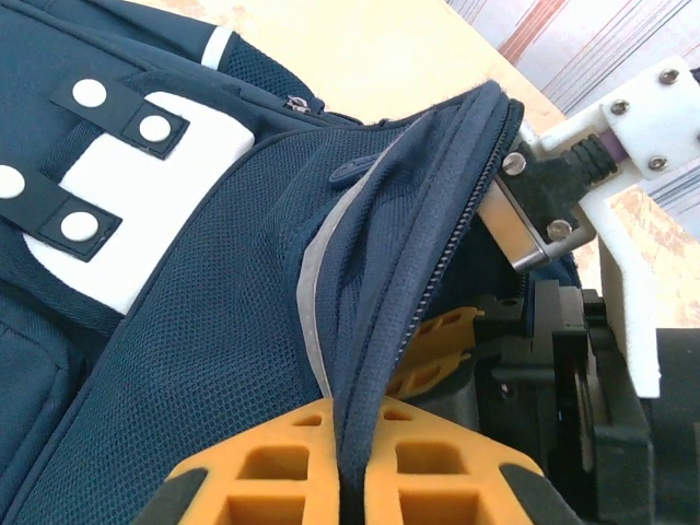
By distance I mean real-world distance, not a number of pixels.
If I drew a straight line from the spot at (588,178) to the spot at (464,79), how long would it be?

About 447 millimetres, straight-line.

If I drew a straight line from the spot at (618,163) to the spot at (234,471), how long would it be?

About 105 millimetres, straight-line.

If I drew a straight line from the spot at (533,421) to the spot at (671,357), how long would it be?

About 40 millimetres, straight-line.

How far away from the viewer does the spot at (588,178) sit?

Roughly 102 millimetres from the viewpoint.

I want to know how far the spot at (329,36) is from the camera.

Roughly 441 millimetres.

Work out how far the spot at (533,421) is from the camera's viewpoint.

It's about 104 millimetres away.

